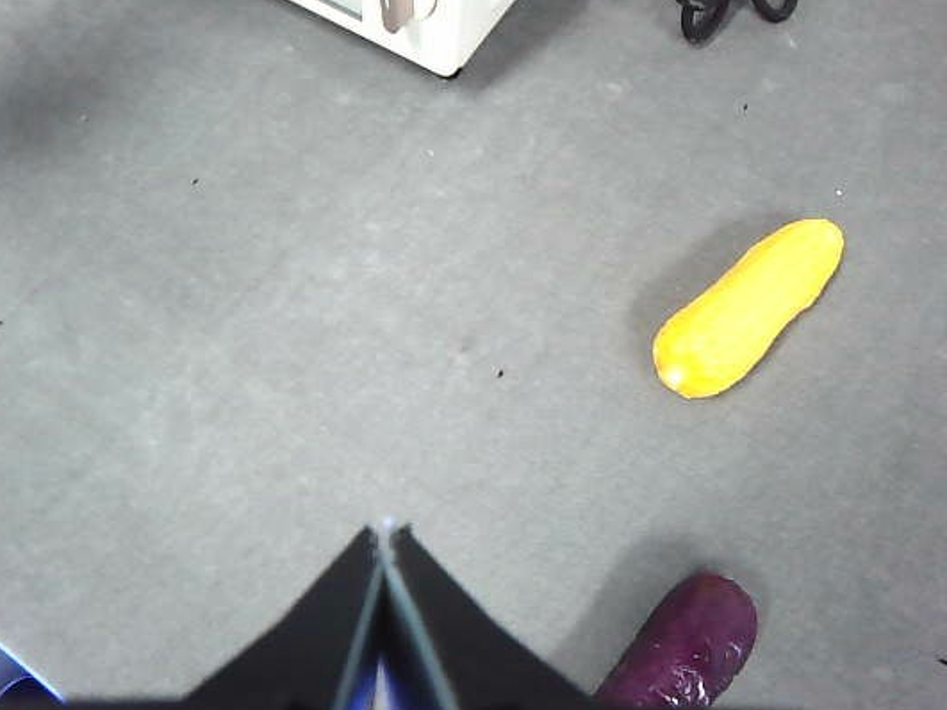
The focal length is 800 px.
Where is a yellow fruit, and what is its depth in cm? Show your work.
Position in the image: (716, 339)
Edge pixels: (725, 275), (776, 334)
Size in the image = sqrt((776 - 725)^2 + (334 - 275)^2) = 78 px
Real size: about 3.9 cm
Depth = focal length * real size / size in the image = 800 * 3.9 / 78 = 40.0 cm
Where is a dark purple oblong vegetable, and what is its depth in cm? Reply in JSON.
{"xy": [694, 641], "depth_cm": 34.2}
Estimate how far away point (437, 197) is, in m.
0.475
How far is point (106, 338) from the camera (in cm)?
44.1
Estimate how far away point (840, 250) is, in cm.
43.0
